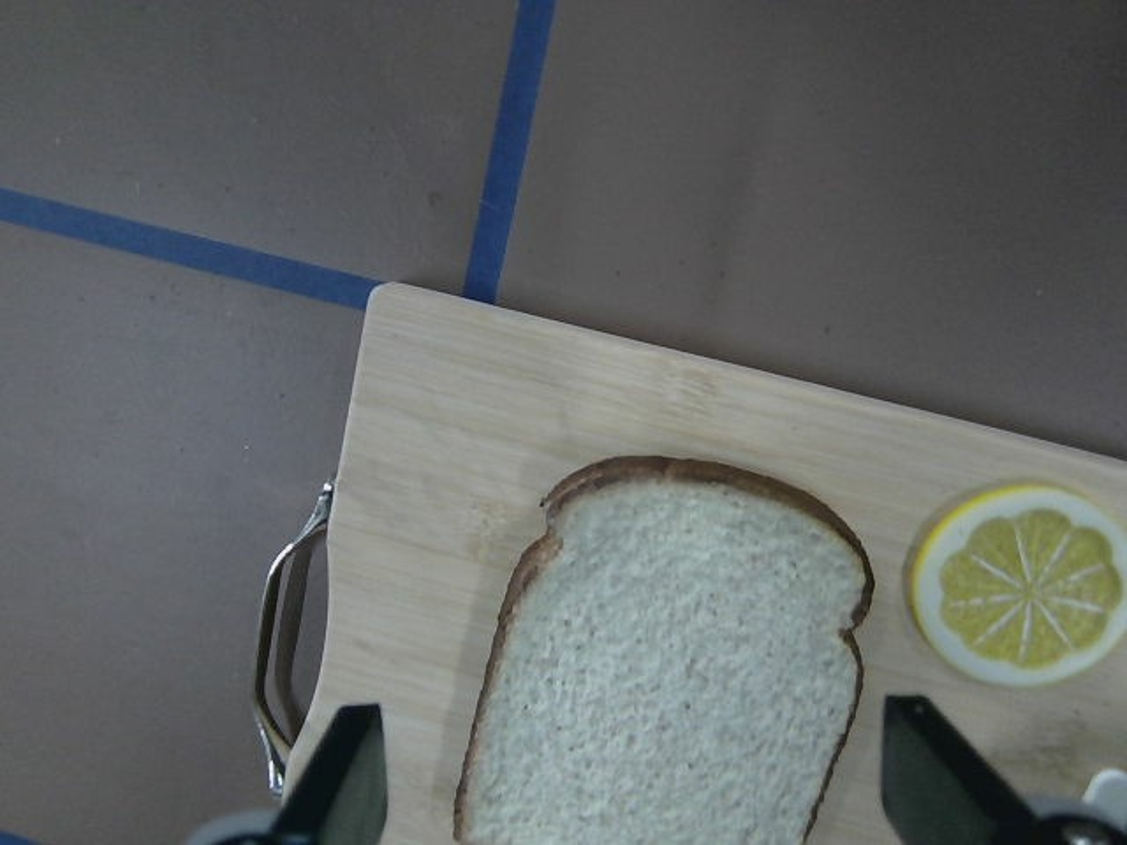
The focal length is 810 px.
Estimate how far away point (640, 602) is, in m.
0.23
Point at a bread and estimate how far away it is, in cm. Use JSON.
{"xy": [671, 690], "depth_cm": 23.2}
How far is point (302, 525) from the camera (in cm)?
26.4
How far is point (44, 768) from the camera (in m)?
0.30
